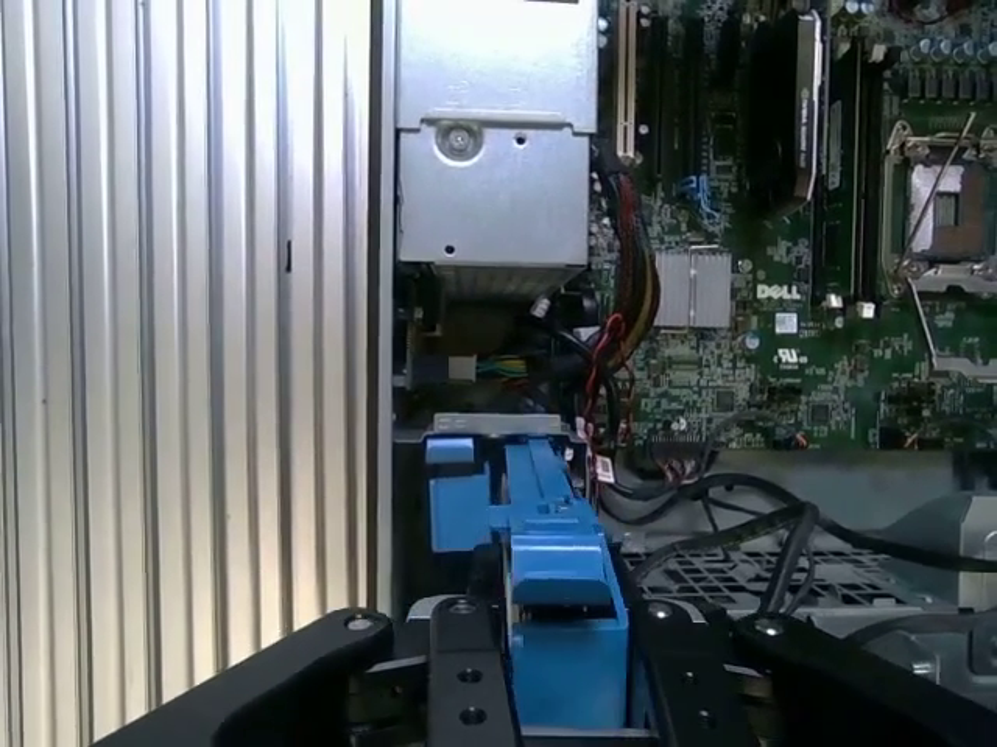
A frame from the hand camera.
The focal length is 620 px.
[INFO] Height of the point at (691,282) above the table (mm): 23
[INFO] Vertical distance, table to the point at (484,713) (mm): 281
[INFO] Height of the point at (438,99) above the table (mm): 162
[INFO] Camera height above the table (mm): 362
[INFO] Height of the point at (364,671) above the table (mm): 258
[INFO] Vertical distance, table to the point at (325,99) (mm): 0
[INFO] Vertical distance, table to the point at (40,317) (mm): 0
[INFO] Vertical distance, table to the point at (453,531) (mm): 149
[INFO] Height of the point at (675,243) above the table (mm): 21
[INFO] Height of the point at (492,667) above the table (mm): 269
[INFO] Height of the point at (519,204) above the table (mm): 161
